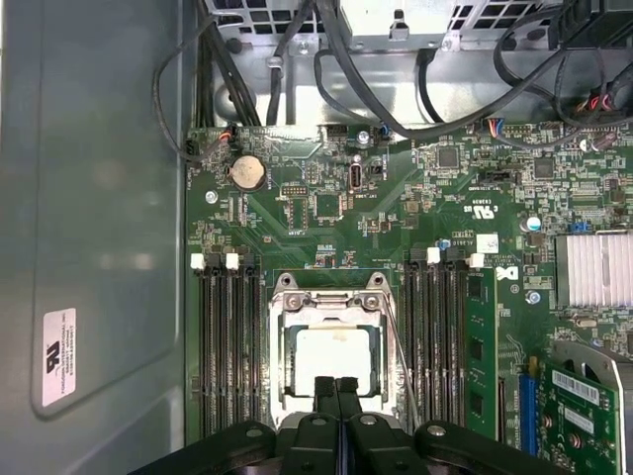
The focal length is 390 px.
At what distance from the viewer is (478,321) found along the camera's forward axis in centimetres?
21.5

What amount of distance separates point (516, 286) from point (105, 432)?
0.227 m

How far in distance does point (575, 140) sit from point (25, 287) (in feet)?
0.936

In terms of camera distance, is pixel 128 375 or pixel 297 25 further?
pixel 297 25

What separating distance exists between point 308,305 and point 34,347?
140 millimetres

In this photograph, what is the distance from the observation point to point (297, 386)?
230 millimetres

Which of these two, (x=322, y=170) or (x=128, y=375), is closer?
(x=128, y=375)

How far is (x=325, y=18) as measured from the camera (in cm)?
17.5

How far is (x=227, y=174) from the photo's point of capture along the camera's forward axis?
0.781 feet

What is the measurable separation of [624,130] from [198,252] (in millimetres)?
272

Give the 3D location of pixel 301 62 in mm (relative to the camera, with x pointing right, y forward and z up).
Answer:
(-9, 260, 119)

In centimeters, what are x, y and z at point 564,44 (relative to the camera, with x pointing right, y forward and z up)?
(12.4, 19.2, 9.8)

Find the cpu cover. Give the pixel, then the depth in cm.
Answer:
(282, 350), 23.1 cm

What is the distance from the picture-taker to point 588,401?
0.177 meters

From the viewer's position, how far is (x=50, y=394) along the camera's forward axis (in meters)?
0.128

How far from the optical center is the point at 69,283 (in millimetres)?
137

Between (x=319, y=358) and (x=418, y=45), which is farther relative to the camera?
(x=319, y=358)

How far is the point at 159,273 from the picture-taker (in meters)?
0.213
